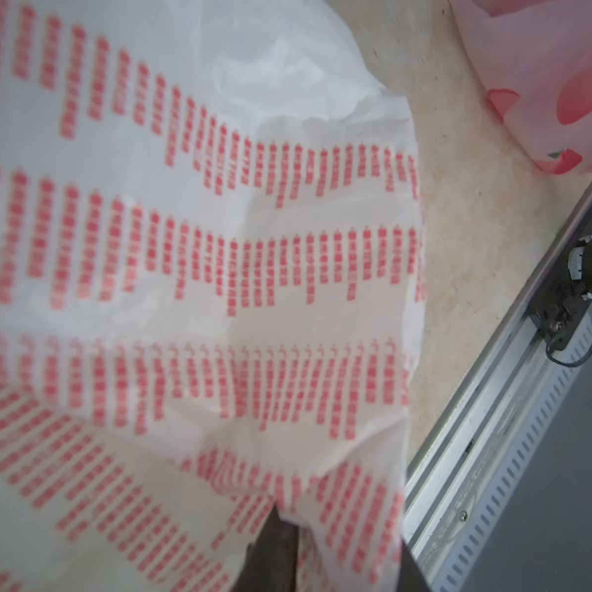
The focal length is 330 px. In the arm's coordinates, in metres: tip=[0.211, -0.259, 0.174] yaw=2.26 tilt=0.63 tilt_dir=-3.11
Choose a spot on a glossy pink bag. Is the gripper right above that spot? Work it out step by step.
Glossy pink bag: pixel (578, 77)
Spot straight below the gripper: (229, 388)
Gap right in the picture ≈ 0.265 m
Gap up in the picture ≈ 0.232 m
Picture right, in the arm's axes = (cos(yaw), sin(yaw)) = (cos(2.26), sin(2.26)) = (-0.636, 0.772)
Picture up, in the arm's axes = (-sin(yaw), cos(yaw)) = (-0.772, -0.636)
Move = gap right × picture right + gap up × picture up = 0.265 × (-0.636, 0.772) + 0.232 × (-0.772, -0.636) = (-0.348, 0.057) m
New position = tip + move = (0.211, -0.259) + (-0.348, 0.057) = (-0.137, -0.202) m
Distance to move = √((-0.348)² + 0.057²) = 0.353 m
Lined up (within 0.02 m)? 0.353 ≥ 0.02, so no
